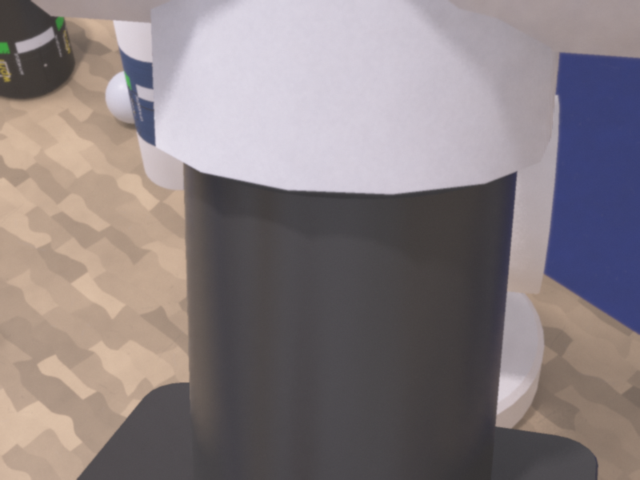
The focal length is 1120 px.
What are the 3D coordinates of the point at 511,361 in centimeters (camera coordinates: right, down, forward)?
(11.0, 7.0, 64.8)

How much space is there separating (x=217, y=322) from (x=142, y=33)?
1.702 feet

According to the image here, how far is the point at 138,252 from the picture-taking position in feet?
2.506

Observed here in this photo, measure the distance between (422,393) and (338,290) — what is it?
0.028 meters

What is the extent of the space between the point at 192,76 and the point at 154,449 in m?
0.102

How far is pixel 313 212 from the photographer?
194mm

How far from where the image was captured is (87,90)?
2.898 ft

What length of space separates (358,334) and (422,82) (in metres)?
0.048

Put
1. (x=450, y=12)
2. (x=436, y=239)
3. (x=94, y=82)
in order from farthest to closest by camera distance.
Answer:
(x=94, y=82) → (x=436, y=239) → (x=450, y=12)

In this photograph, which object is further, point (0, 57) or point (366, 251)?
point (0, 57)

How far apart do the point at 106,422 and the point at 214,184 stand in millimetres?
496

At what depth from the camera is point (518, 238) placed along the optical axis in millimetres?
528

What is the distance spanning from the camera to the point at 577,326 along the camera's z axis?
70.7 centimetres

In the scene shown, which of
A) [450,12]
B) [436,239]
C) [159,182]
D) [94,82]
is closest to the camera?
[450,12]

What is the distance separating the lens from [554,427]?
0.657m

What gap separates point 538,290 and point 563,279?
1339 millimetres

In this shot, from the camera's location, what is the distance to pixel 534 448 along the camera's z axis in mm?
261

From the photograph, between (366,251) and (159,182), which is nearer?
(366,251)

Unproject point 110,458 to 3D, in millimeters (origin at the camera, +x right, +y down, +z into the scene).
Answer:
(-47, 49, 254)

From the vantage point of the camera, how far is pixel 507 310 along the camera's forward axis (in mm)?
673

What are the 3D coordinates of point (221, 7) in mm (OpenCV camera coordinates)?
(-16, -38, 182)

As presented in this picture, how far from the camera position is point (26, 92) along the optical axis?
0.869 meters
